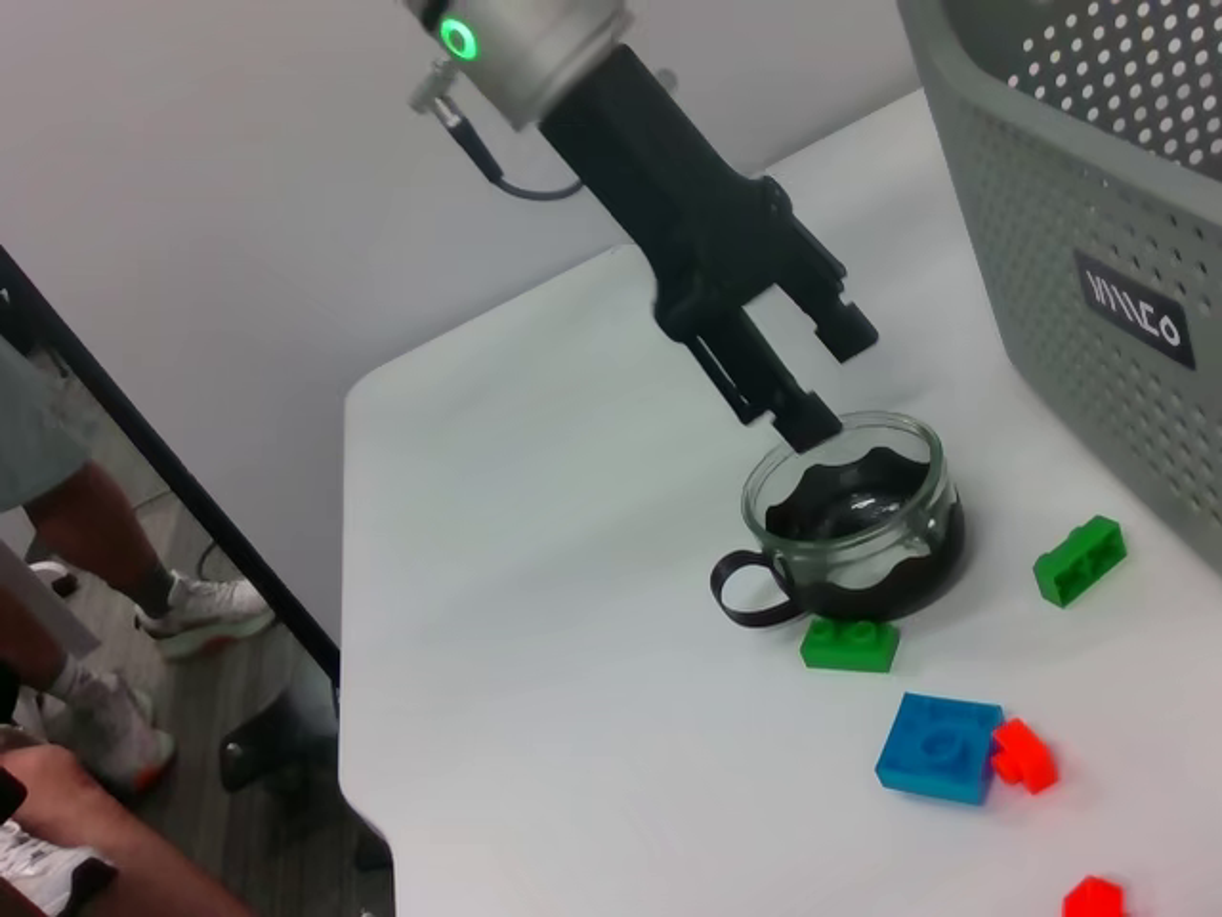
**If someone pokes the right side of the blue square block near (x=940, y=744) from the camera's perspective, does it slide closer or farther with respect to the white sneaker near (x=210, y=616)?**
closer

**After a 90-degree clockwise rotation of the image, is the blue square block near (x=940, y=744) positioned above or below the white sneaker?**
below

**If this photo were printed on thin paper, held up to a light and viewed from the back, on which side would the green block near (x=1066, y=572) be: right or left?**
left

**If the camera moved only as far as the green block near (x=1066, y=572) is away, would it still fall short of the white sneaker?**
yes

